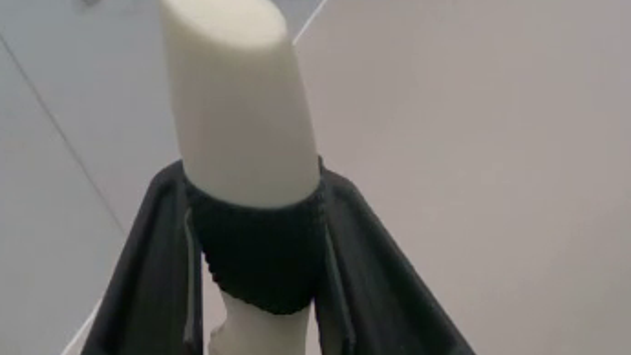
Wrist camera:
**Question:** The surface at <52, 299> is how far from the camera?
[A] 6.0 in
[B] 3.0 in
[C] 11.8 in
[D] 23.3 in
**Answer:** [D]

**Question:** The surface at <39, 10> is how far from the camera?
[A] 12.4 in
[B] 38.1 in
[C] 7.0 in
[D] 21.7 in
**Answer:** [D]

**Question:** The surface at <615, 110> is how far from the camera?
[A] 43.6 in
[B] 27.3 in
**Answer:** [B]

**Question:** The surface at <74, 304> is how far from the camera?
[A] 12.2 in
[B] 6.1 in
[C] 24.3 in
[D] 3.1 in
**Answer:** [C]

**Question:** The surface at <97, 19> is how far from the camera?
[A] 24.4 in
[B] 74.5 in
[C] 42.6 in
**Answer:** [A]

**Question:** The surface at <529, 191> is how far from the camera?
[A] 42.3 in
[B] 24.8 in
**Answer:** [B]

